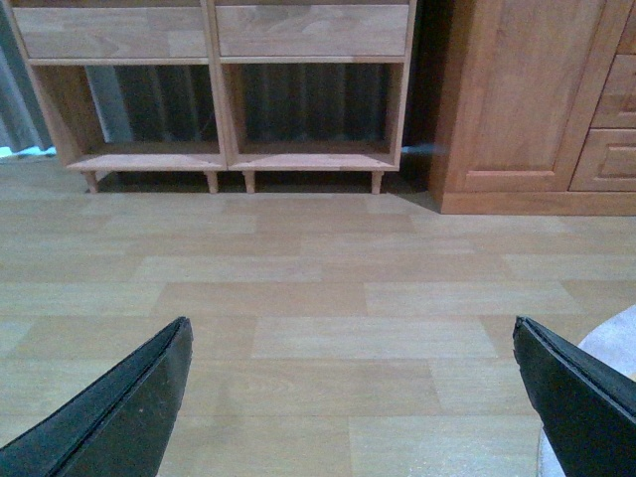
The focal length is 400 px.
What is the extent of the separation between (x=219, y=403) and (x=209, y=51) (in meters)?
0.94

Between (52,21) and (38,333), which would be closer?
(38,333)

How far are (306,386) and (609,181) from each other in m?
1.18

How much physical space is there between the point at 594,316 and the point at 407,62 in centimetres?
82.1

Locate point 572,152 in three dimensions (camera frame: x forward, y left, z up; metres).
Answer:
(1.201, -0.781, 0.279)

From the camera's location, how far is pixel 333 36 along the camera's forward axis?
1099 mm

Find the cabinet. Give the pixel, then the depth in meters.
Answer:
(517, 98), 1.122 meters

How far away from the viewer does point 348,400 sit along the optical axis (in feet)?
2.31

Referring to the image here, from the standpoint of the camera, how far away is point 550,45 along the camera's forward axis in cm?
105.3

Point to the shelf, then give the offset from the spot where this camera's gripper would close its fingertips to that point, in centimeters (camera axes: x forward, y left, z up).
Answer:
[215,98], offset (110.8, 32.3, 46.6)

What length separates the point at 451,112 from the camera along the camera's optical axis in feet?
3.85

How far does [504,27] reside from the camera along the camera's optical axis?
3.385 ft

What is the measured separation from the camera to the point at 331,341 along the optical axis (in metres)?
0.82

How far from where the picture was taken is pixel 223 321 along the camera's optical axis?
0.87 meters

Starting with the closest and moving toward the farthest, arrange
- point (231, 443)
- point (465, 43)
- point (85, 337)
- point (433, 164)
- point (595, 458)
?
point (595, 458) → point (231, 443) → point (85, 337) → point (465, 43) → point (433, 164)

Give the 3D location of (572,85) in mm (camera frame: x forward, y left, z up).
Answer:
(1104, -719, 444)

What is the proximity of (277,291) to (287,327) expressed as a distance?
0.13 meters

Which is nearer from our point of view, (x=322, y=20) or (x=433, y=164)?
(x=322, y=20)

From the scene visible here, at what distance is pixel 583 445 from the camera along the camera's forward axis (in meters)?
0.08
